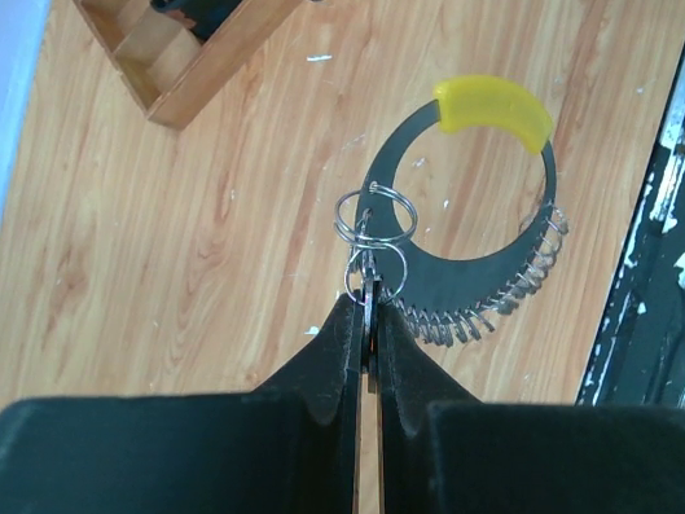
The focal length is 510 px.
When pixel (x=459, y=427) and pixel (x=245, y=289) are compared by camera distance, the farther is pixel (x=245, y=289).
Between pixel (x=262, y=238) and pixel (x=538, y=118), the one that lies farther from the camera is pixel (x=262, y=238).
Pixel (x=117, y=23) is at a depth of 58 cm.
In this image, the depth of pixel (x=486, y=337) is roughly 40 cm.
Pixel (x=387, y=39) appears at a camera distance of 44 cm.
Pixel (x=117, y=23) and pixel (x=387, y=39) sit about 33 cm from each other.
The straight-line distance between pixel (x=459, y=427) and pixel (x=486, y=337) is 38 cm.
